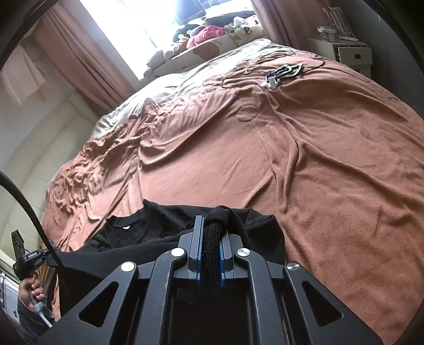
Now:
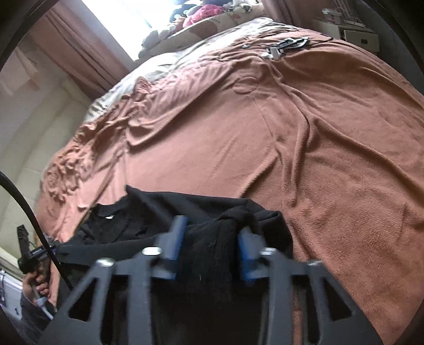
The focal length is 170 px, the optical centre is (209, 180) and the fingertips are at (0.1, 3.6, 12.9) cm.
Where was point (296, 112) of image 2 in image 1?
[289, 138]
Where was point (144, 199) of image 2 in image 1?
[162, 211]
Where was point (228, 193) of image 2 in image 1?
[234, 205]
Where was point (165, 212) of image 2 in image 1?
[183, 222]
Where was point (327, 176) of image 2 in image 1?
[311, 189]
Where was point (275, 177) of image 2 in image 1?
[271, 192]
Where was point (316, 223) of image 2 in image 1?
[302, 224]
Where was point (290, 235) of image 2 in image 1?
[282, 233]
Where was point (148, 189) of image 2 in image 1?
[164, 203]
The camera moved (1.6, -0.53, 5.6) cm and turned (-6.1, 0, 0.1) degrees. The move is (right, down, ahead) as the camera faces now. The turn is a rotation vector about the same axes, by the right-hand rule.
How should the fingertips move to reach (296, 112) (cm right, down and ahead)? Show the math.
Match in image 1: (289, 138)
Lens distortion: too large to triangulate
Depth by eye: about 21.5 cm
Right of the camera: about 13.0 cm
Down from the camera: about -10.2 cm
From the fingertips = (right, down, depth) - fingertips = (13.0, -10.2, 21.5) - (0.1, 3.6, 12.9) = (12.9, -13.8, 8.6) cm
Between the fingers? no
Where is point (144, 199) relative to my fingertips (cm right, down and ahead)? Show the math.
Match in image 1: (162, 211)
Lens distortion: too large to triangulate
Depth by eye: about 23.6 cm
Right of the camera: about -9.6 cm
Down from the camera: about 2.7 cm
From the fingertips = (right, down, depth) - fingertips = (-9.6, 2.7, 23.6) - (0.1, 3.6, 12.9) = (-9.7, -0.9, 10.7) cm
Between the fingers? no
